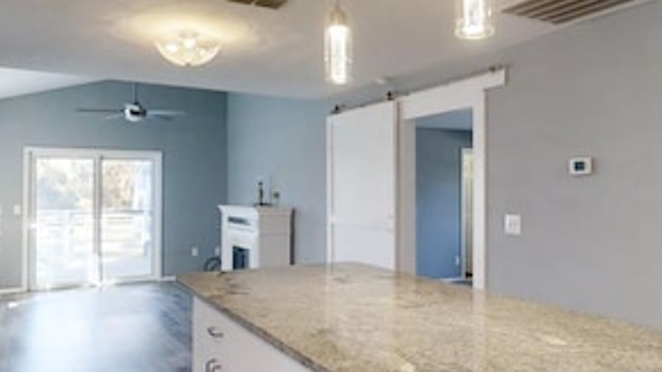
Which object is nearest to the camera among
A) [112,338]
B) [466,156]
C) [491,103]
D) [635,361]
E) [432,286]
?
[635,361]

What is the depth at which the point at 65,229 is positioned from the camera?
324 inches

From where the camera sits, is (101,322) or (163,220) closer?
(101,322)

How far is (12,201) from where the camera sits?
311 inches

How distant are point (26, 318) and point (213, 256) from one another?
10.6ft

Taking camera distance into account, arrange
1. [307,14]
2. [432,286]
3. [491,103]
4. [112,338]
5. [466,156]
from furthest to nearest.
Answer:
[466,156] > [112,338] > [491,103] > [307,14] > [432,286]

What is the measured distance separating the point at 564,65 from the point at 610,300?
4.44 ft

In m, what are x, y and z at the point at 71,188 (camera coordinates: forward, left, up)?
(8.31, 3.67, -0.02)

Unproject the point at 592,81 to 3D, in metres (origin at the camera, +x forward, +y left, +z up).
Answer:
(3.20, -1.46, 0.59)

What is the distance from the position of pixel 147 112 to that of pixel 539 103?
19.7ft

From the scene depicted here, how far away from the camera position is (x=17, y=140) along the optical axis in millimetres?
7941

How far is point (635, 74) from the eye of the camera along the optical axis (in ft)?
9.72

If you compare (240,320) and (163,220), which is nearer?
(240,320)

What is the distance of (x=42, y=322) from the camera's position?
5.98m

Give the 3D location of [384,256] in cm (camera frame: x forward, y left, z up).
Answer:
(499, -46, -60)

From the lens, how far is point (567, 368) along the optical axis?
1340 mm

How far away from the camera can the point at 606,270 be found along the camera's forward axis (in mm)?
3131

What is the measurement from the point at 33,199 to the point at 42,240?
58 cm

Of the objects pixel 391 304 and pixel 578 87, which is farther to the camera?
pixel 578 87

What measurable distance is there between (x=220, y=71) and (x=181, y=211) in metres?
4.68

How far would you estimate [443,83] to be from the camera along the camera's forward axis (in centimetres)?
432

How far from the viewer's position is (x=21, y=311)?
654 centimetres

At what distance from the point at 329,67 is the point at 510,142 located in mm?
1966
